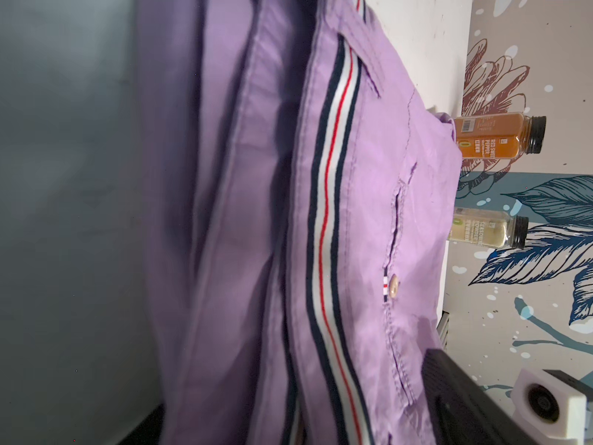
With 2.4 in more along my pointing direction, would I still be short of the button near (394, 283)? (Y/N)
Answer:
Y
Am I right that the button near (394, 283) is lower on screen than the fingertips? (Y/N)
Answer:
N.
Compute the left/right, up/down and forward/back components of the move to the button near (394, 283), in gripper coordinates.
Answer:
Move the gripper 1.9 in right, 1.3 in down and 3.1 in forward.
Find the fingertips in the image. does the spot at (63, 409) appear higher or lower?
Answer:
The spot at (63, 409) is lower in the image.
